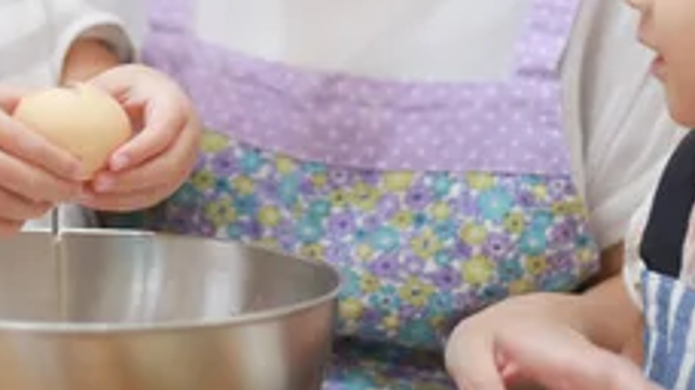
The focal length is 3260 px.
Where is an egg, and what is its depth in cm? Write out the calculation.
Pixel: (77, 123)
Opposite edges: (19, 102), (129, 138)
Size in the image = √((129 - 19)² + (138 - 102)²) = 116 px
Actual size ≈ 5.1 cm
Distance = focal length × actual size / size in the image = 3260 × 5.1 / 116 = 143.3 cm
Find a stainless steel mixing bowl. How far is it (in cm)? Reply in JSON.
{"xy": [71, 385], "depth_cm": 127.0}
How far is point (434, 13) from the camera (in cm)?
174.8
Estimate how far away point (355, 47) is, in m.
1.759
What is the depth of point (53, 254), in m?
1.470
